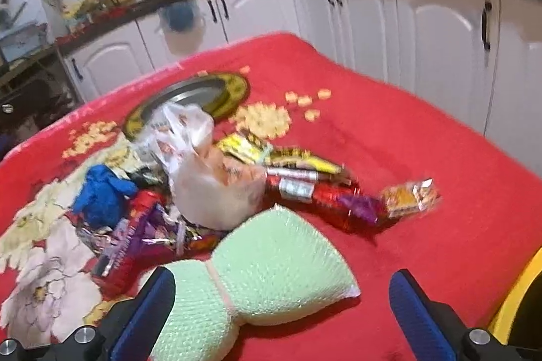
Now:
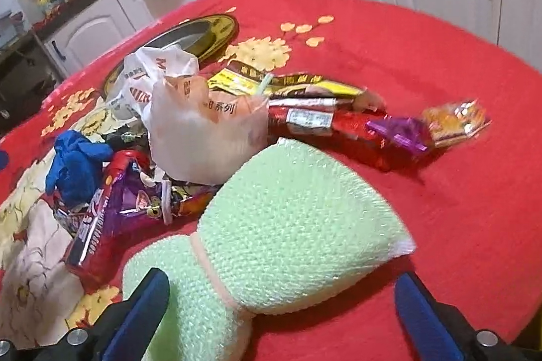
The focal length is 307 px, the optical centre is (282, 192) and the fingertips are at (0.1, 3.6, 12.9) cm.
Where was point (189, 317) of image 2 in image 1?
[200, 315]
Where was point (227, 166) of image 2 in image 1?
[230, 218]
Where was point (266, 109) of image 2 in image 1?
[264, 177]
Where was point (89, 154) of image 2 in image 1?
[117, 188]
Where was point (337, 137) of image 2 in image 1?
[315, 205]
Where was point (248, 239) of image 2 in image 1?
[249, 270]
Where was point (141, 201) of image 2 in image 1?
[160, 234]
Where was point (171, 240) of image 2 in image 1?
[189, 263]
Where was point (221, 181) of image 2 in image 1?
[225, 228]
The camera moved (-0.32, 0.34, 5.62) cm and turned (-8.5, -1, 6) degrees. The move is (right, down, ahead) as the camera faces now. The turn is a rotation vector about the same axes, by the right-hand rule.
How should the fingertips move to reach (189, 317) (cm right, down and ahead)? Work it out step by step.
Match in image 1: (200, 315)
Lens distortion: too large to triangulate
Depth ≈ 10.5 cm
Right of the camera ≈ -3.5 cm
Down from the camera ≈ 4.8 cm
From the fingertips = (right, down, depth) - fingertips = (-3.5, 4.8, 10.5) - (0.1, 3.6, 12.9) = (-3.6, 1.2, -2.4) cm
If I closed now, would that point be between the fingertips? maybe
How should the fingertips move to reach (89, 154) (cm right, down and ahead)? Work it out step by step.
Match in image 1: (117, 188)
Lens distortion: too large to triangulate
Depth ≈ 19.3 cm
Right of the camera ≈ -14.3 cm
Down from the camera ≈ -2.8 cm
From the fingertips = (right, down, depth) - fingertips = (-14.3, -2.8, 19.3) - (0.1, 3.6, 12.9) = (-14.4, -6.4, 6.4) cm
If I closed now, would that point be between the fingertips? no
